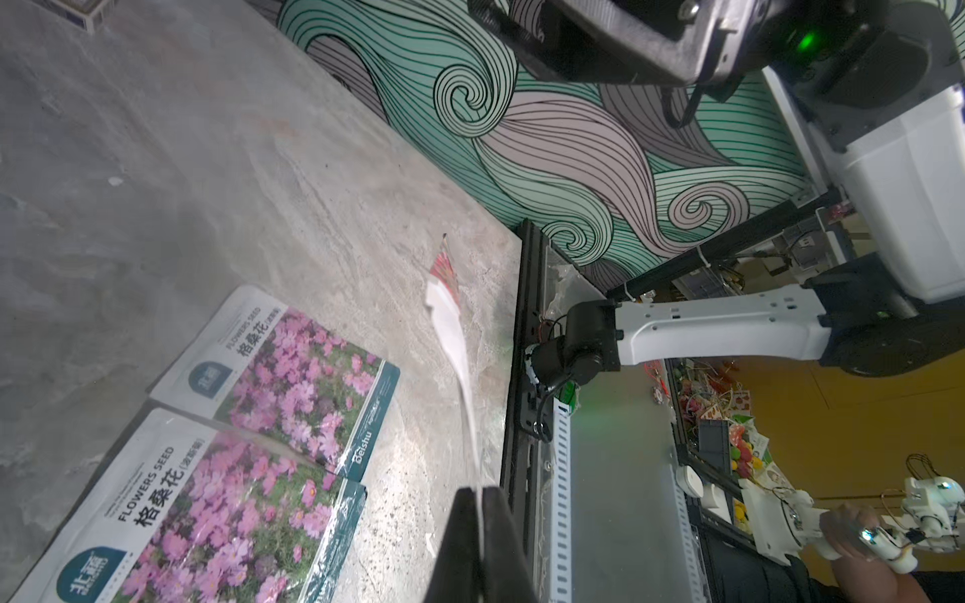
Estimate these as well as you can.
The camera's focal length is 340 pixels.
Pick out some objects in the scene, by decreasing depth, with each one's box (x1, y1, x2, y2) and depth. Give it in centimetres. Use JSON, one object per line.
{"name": "pink flower seed packet", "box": [150, 285, 400, 481], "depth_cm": 29.4}
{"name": "pink flower seed packet", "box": [12, 409, 365, 603], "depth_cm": 23.3}

